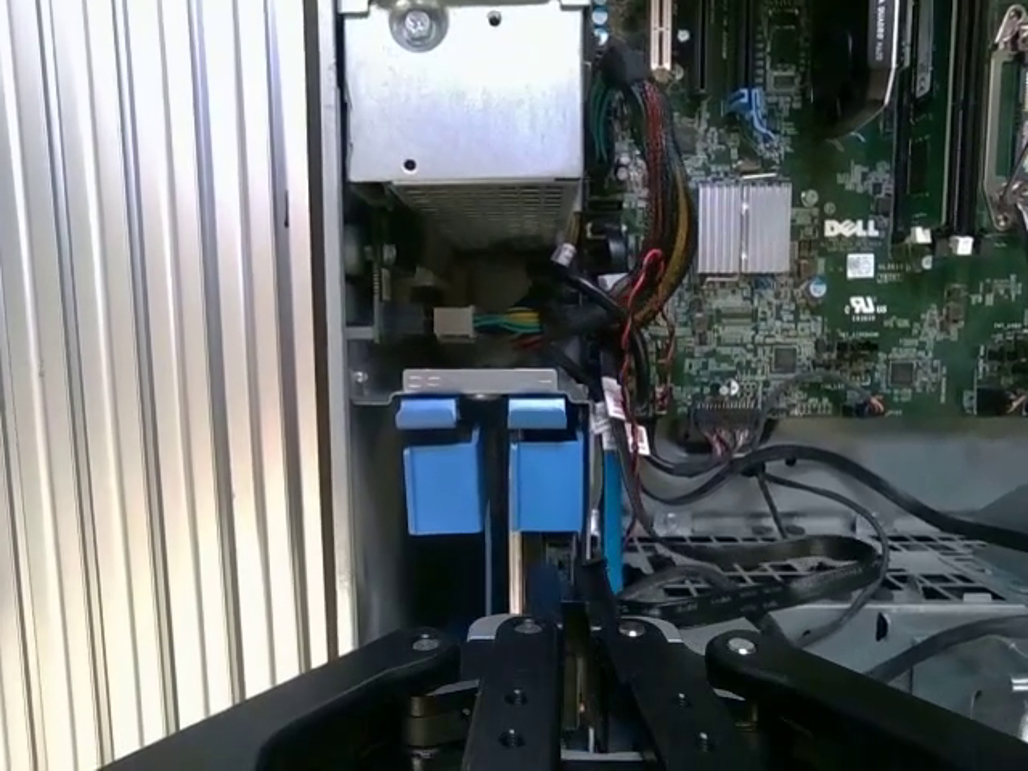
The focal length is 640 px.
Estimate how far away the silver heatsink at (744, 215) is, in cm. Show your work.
Physical size: about 4.3 cm
Edges: (744, 182), (744, 273)
Apparent size = 273 - 182 = 91 px
Depth = focal length * physical size / apparent size = 640 * 4.3 / 91 = 30.2 cm
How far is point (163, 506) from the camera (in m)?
0.339
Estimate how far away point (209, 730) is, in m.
0.079
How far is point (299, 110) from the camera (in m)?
0.323
